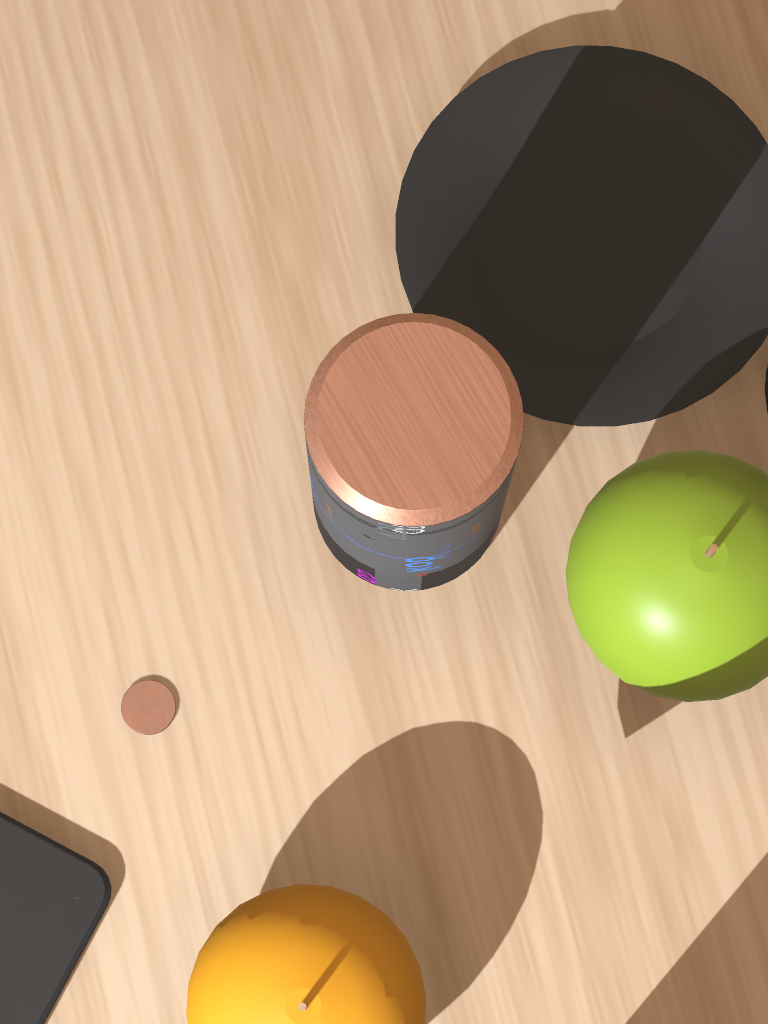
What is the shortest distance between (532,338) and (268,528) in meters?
0.115

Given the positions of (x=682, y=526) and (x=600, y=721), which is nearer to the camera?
(x=682, y=526)

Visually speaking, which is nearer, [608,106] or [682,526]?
[682,526]

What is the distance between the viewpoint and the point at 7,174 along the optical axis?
0.819m

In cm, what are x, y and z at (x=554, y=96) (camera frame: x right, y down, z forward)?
(6.1, -15.0, 81.4)

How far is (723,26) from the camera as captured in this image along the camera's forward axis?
32.75 inches

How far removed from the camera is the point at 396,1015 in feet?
2.298

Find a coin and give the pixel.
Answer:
(148, 707)

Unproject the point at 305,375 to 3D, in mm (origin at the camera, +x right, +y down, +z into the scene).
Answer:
(-28, -49, 804)

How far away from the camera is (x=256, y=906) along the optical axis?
71.5 cm

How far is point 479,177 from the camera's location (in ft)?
2.660

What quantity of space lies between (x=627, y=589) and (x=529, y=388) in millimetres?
102

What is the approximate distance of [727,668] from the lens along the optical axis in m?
0.722

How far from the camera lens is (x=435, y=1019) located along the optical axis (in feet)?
2.489

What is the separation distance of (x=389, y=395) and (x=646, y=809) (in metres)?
0.189

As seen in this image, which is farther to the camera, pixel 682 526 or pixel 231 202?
pixel 231 202

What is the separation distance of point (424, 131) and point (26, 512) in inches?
7.85

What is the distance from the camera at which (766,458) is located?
0.799m
